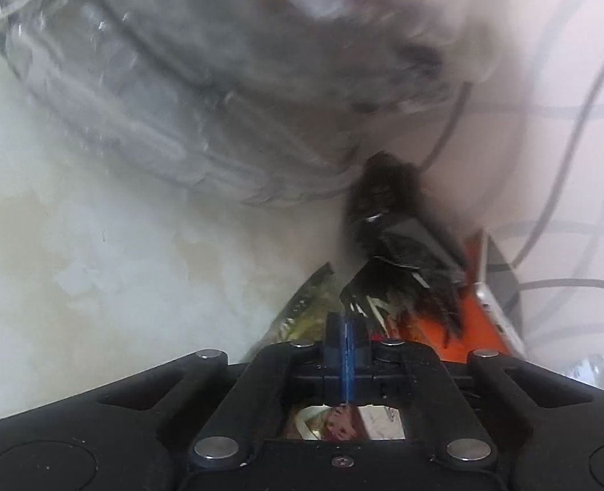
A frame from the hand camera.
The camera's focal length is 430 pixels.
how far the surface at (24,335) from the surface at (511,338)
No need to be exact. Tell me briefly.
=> Best guess: 27 centimetres.
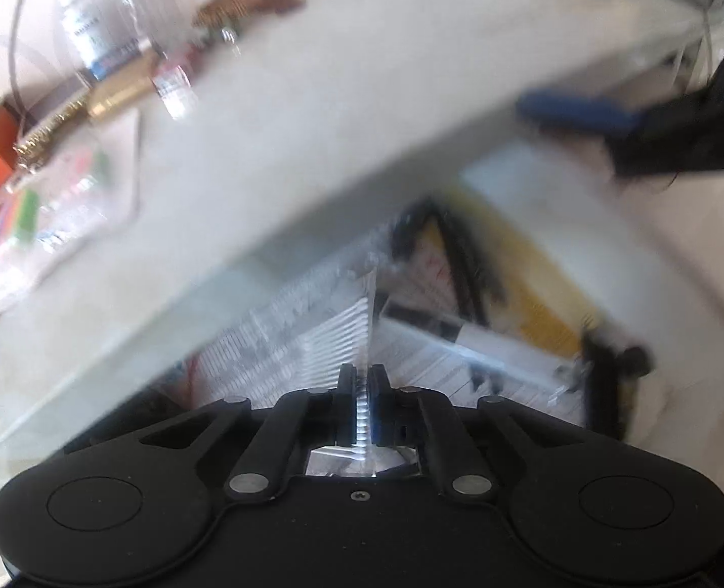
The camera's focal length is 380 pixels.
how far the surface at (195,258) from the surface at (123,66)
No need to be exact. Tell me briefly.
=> Best guess: 22 centimetres.
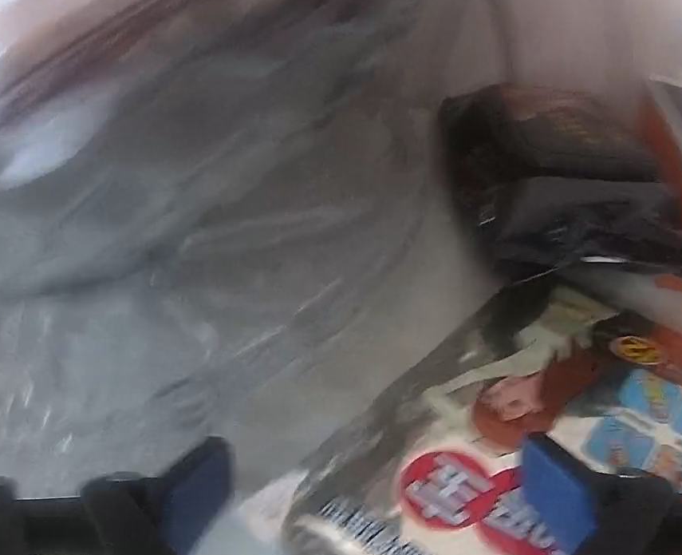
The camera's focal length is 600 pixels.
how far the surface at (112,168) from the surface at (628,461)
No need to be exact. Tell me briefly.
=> Best guess: 16 centimetres.
